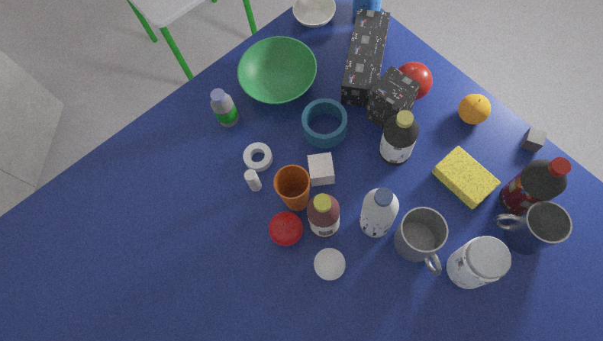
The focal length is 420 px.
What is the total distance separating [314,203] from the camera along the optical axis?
2.301 ft

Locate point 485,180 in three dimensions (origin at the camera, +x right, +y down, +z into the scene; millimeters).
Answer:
(359, 19, 806)

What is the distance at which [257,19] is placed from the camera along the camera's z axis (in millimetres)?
2158

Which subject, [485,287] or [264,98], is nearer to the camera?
[485,287]

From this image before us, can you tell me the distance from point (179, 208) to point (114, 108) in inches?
53.92

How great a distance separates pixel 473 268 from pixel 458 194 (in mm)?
202

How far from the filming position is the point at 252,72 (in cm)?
96.6

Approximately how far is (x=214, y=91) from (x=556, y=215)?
687 millimetres

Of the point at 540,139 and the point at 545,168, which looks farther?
the point at 540,139

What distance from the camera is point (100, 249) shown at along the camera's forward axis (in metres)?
0.856

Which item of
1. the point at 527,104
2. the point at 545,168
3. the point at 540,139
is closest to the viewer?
the point at 545,168

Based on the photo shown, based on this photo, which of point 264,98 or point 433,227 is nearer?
point 433,227

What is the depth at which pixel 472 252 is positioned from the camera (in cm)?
66.2

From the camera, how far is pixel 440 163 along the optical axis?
0.826m

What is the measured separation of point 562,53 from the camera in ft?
6.367

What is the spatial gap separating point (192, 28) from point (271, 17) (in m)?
0.412

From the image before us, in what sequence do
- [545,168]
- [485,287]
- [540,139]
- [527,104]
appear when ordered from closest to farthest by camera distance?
1. [545,168]
2. [485,287]
3. [540,139]
4. [527,104]

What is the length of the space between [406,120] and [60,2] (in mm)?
2330

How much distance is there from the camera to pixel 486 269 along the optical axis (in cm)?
65.1

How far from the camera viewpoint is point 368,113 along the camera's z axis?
89.2 centimetres

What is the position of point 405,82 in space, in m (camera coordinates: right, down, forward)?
(0.204, -0.173, 0.812)

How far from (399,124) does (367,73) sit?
180 mm

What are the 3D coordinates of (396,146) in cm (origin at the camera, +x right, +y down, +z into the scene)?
(18.0, -4.6, 78.6)
